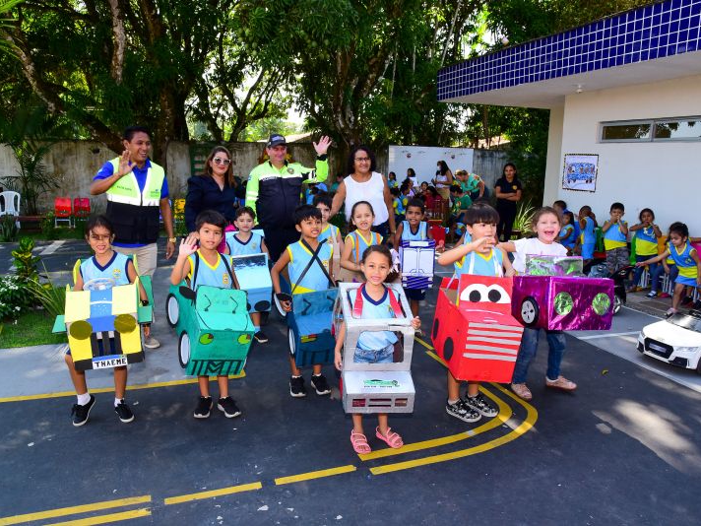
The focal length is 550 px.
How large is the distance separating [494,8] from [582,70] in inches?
346

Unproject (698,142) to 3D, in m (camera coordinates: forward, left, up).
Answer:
(8.18, -5.11, 1.77)

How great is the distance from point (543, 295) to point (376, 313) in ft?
4.63

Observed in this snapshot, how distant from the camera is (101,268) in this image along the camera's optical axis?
4.25 meters

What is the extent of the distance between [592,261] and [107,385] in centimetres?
743

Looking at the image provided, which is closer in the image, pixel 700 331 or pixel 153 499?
pixel 153 499

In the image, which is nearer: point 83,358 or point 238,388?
point 83,358

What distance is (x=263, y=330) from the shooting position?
6478 millimetres

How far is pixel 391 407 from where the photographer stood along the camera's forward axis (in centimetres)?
364

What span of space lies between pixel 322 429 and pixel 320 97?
11.9m

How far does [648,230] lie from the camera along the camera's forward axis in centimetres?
858

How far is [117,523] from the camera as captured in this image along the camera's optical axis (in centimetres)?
315

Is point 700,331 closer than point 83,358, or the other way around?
point 83,358

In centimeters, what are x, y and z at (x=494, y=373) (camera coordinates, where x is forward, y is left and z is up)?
(392, -102, -78)

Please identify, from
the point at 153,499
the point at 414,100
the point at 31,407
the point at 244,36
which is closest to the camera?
the point at 153,499

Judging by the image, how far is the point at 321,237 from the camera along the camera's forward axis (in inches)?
191

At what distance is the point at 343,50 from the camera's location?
487 inches

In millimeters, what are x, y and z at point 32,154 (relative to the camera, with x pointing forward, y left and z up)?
(13901, 8072, 2766)

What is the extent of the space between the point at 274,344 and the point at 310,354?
1.87m

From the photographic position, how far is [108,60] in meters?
14.0

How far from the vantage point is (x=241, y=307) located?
4009 millimetres

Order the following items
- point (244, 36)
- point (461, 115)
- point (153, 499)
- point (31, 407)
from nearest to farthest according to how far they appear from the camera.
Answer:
point (153, 499) < point (31, 407) < point (244, 36) < point (461, 115)

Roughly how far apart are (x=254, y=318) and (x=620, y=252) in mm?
6265
